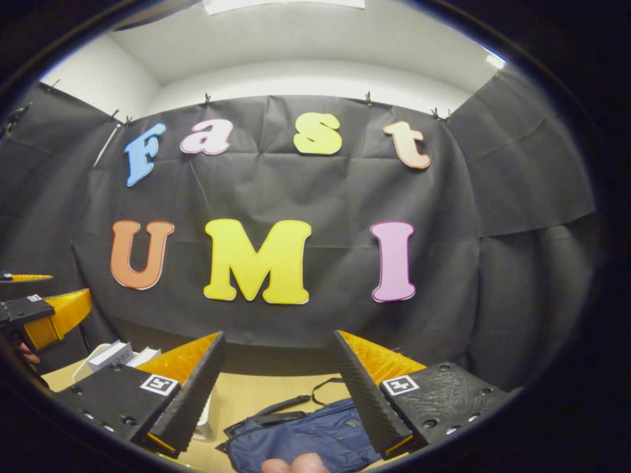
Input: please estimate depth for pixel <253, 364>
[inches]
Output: 23.9in
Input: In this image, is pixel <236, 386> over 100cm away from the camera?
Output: no
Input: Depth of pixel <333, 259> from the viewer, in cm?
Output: 68.8cm
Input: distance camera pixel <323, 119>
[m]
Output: 0.786m
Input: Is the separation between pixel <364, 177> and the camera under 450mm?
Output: no
